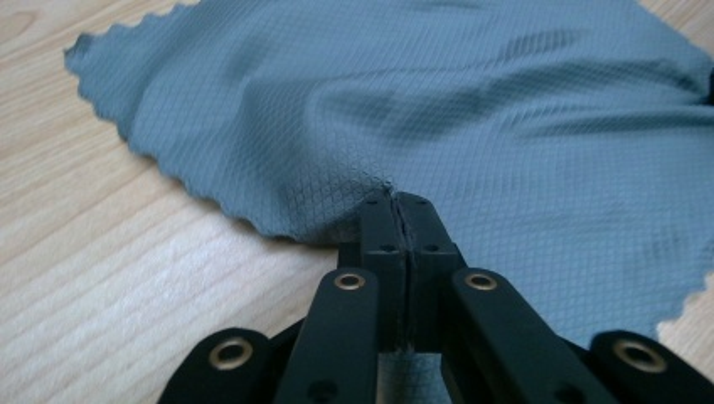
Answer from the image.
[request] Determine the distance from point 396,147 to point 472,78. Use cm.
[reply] 4.7 cm
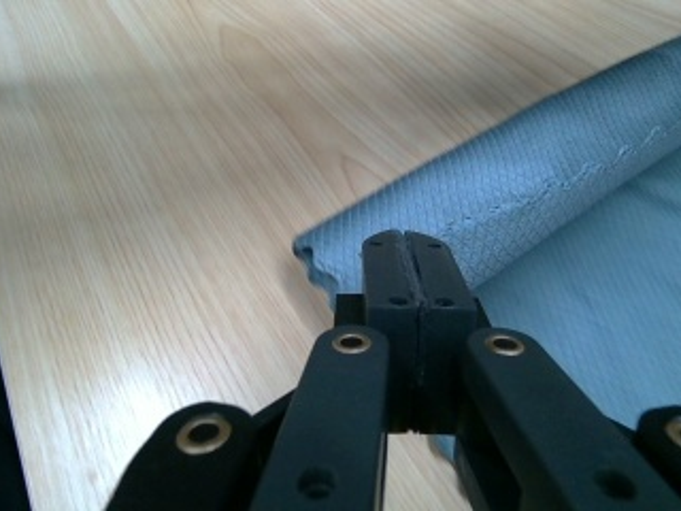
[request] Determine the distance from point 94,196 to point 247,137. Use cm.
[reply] 6.7 cm
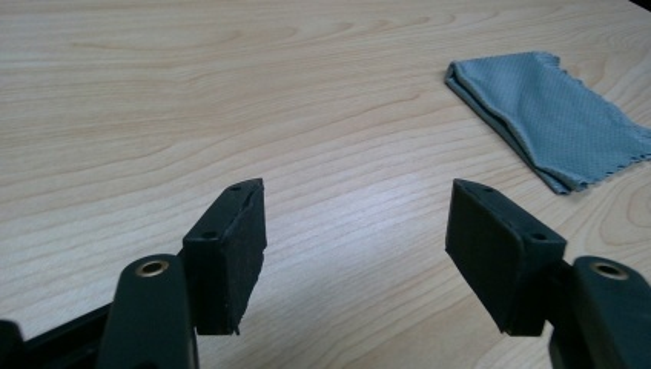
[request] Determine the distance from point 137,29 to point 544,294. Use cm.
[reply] 25.2 cm
